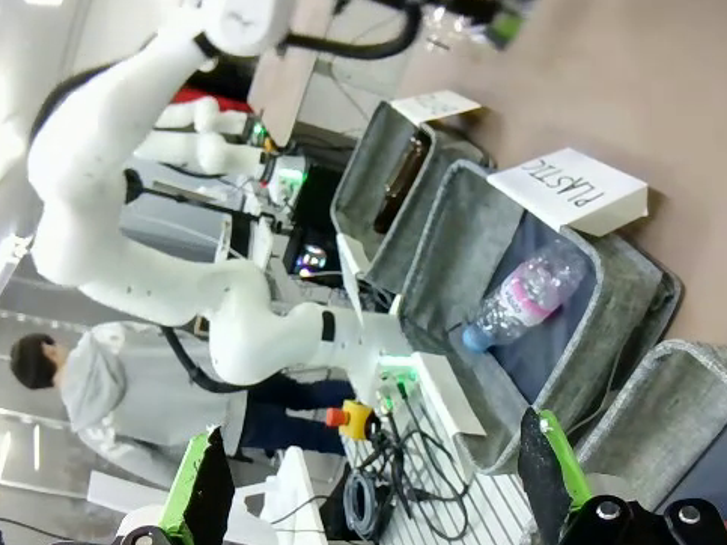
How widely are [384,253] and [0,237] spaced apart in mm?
4165

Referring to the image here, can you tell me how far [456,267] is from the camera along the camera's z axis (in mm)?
669

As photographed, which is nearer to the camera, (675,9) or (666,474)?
(666,474)

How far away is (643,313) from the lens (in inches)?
15.67

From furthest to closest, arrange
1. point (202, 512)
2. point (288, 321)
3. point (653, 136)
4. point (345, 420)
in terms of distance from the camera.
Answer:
point (345, 420), point (288, 321), point (653, 136), point (202, 512)

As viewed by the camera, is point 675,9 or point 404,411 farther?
point 404,411

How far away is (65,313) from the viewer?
12.884 ft

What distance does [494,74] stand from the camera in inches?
28.88

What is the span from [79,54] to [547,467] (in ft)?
18.495

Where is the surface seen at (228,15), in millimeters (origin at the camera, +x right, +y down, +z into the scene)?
(-130, -253, 486)

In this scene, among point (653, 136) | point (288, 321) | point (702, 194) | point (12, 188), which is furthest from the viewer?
point (12, 188)

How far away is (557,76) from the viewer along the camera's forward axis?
60.7 cm

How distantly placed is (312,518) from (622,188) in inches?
35.64

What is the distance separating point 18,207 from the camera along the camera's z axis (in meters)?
4.034

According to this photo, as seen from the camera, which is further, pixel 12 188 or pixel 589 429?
pixel 12 188

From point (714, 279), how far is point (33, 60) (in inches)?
181.16

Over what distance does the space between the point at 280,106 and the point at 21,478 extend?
261.4 cm

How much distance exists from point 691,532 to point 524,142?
0.618 m

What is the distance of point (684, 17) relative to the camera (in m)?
0.433

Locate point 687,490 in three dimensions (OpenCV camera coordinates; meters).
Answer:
(0.251, 0.163, 0.347)

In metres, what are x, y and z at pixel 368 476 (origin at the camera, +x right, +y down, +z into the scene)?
(0.010, 0.406, 1.043)

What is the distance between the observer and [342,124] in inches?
99.68

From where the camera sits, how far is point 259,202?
2172 millimetres
